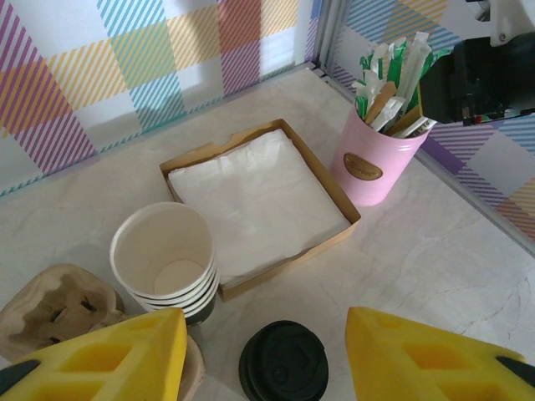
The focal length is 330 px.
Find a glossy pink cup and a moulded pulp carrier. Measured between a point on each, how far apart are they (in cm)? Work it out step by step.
Glossy pink cup: pixel (372, 167), depth ≈ 44.1 cm
Moulded pulp carrier: pixel (50, 305), depth ≈ 37.2 cm
Gap across the image ≈ 42.3 cm
Depth gap = 44.1 − 37.2 = 6.9 cm
Straight-line distance = √(gap across the image² + depth gap²) = √(42.3² + 6.9²) = 42.9 cm
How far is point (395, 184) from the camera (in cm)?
54.8
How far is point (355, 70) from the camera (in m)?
0.702
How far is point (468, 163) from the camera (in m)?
0.593
